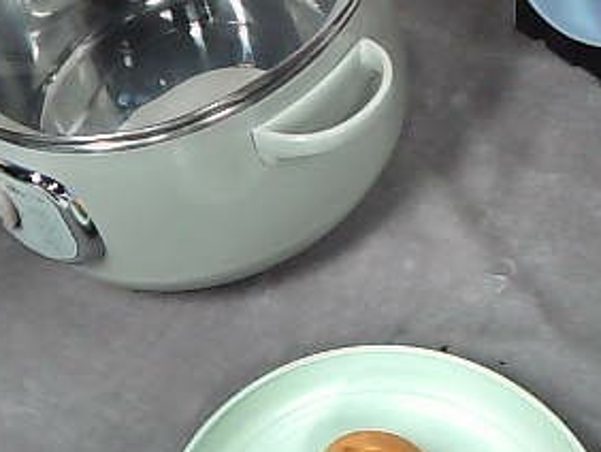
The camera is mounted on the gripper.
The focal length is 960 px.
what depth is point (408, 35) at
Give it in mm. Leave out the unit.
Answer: 627
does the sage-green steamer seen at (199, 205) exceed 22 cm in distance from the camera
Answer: yes
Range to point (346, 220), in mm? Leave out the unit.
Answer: 548
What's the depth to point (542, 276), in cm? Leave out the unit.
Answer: 50.5
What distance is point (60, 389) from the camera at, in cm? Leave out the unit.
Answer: 51.3
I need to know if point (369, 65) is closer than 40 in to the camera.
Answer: yes
